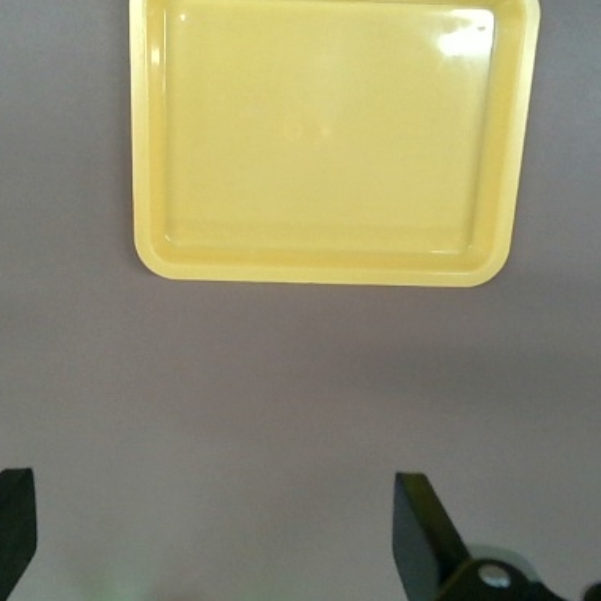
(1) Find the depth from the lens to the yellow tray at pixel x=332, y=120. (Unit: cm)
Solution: About 53.8 cm.
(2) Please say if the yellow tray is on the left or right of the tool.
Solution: Right.
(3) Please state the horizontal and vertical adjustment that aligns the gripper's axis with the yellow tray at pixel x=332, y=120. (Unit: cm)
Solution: Right: 7.7 cm / up: 14.2 cm.
